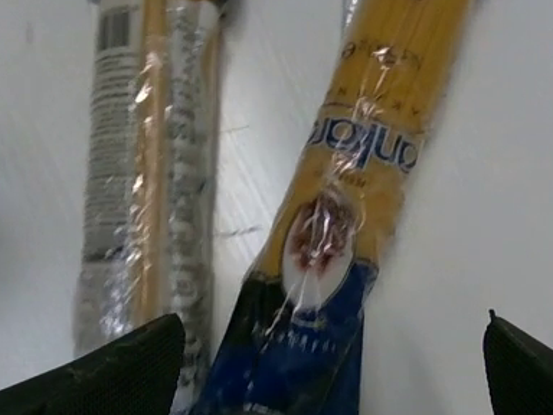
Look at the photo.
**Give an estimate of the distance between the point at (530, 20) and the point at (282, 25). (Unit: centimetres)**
13.9 centimetres

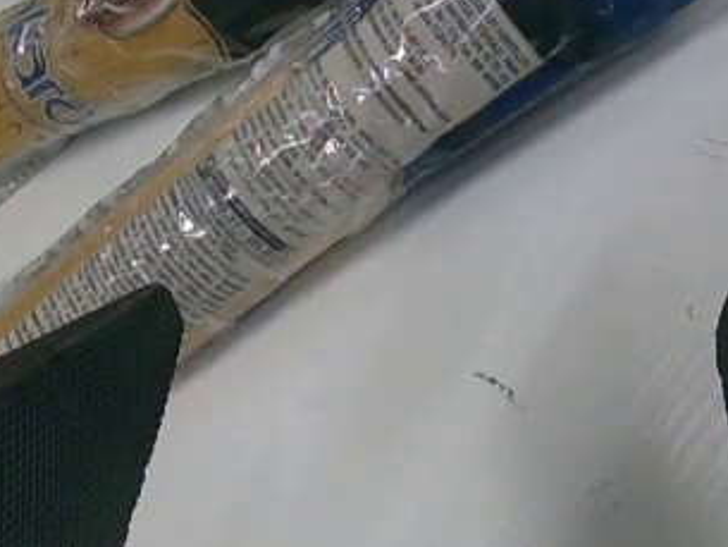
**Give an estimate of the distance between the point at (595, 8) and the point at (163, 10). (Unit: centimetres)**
14.1 centimetres

